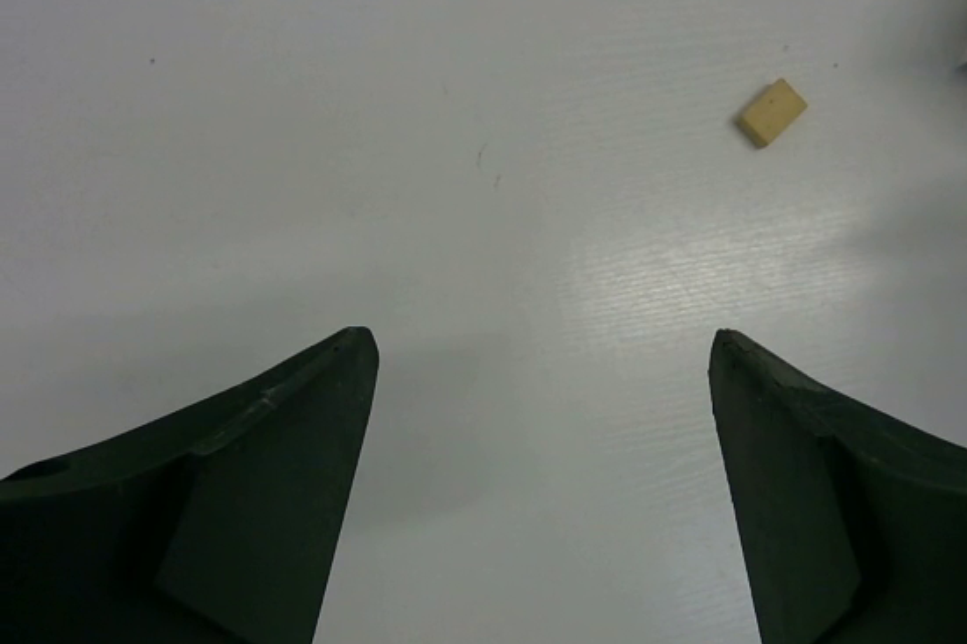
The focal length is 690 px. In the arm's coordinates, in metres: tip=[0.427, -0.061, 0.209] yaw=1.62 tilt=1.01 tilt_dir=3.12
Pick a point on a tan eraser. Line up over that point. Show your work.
Tan eraser: at (778, 107)
Spot straight below the gripper: (514, 345)
Offset right in the image ~ 0.139 m
Offset up in the image ~ 0.126 m
Image right, in the arm's axes = (cos(yaw), sin(yaw)) = (cos(1.62), sin(1.62)) = (-0.049, 0.999)
Image up, in the arm's axes = (-sin(yaw), cos(yaw)) = (-0.999, -0.049)
Move = offset right * image right + offset up * image up = 0.139 * (-0.049, 0.999) + 0.126 * (-0.999, -0.049) = (-0.133, 0.133) m
Target = tip + move = (0.427, -0.061) + (-0.133, 0.133) = (0.294, 0.072) m
Length of the move = sqrt((-0.133)**2 + 0.133**2) = 0.188 m
Lined up to begin with (within 0.02 m)? 0.188 >= 0.02, so no
